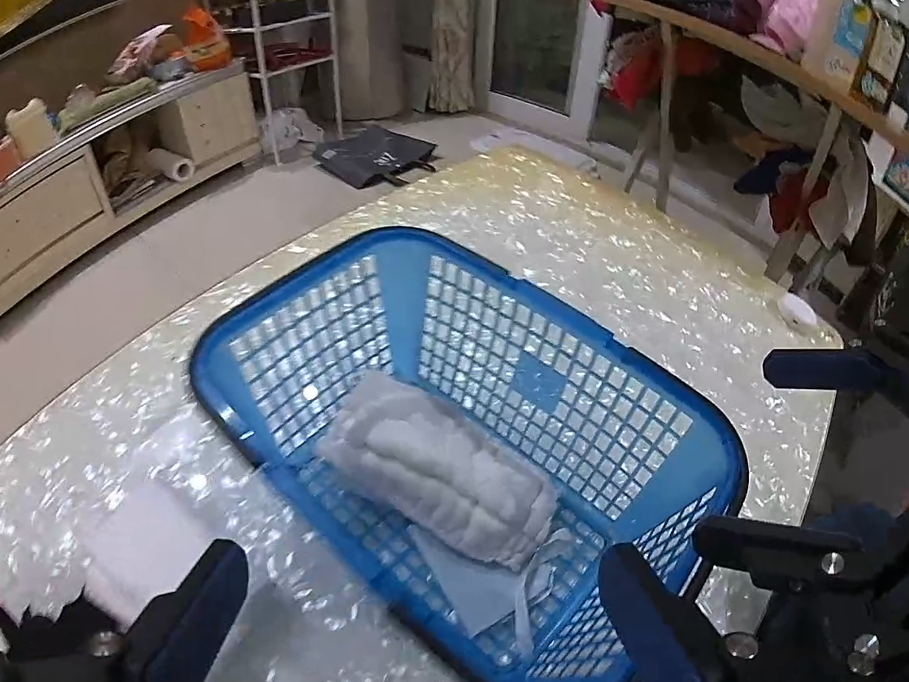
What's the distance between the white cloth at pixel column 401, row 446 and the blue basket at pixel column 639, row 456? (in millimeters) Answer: Roughly 144 millimeters in a straight line.
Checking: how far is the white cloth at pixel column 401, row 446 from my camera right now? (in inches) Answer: Its depth is about 11.4 inches.
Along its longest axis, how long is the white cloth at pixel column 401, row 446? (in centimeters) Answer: Best guess, 15.7 centimeters.
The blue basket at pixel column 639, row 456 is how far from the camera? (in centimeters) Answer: Close to 26.2 centimeters.
